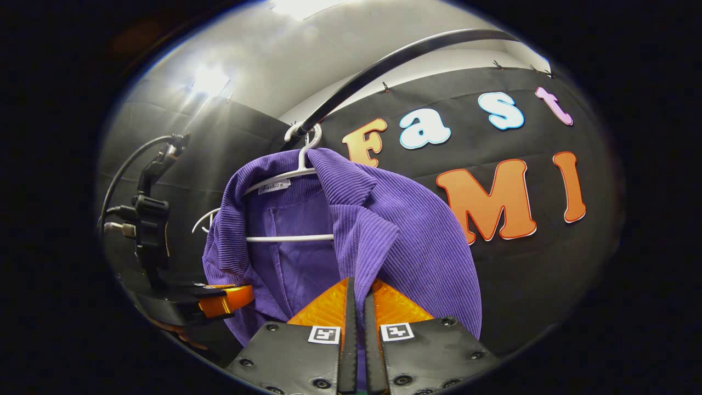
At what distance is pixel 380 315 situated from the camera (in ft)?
0.260

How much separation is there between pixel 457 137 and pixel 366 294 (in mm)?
808

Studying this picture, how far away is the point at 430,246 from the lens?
0.134m

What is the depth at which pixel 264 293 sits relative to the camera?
0.641 ft

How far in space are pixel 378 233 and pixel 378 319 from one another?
0.069 meters

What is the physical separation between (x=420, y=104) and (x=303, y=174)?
36.33 inches

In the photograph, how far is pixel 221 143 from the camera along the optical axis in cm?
69.0

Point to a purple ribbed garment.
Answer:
(395, 241)

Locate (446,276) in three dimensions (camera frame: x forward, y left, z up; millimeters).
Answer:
(119, -78, -71)

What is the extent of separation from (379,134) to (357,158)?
0.198 meters

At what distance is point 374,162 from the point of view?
0.874 m

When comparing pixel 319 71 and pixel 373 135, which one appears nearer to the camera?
pixel 373 135

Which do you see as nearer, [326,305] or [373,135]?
[326,305]

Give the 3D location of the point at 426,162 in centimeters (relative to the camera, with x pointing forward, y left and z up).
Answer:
(70.8, -32.6, 20.0)

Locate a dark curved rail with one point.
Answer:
(384, 60)

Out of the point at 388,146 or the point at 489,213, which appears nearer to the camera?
the point at 489,213

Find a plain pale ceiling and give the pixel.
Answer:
(285, 50)

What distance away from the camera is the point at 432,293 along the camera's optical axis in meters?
0.119

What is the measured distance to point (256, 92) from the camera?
1.654 meters

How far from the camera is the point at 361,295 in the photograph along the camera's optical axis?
101 mm
